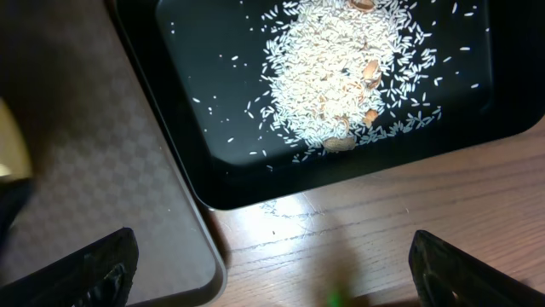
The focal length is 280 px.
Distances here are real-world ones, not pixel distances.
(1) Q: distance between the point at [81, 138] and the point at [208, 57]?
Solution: 5.7 inches.
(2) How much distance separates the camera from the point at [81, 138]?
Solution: 10.2 inches.
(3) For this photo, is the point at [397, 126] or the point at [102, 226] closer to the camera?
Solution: The point at [397, 126].
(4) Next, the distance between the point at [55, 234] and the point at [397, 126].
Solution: 14.4 inches.
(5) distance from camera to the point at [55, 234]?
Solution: 11.7 inches.
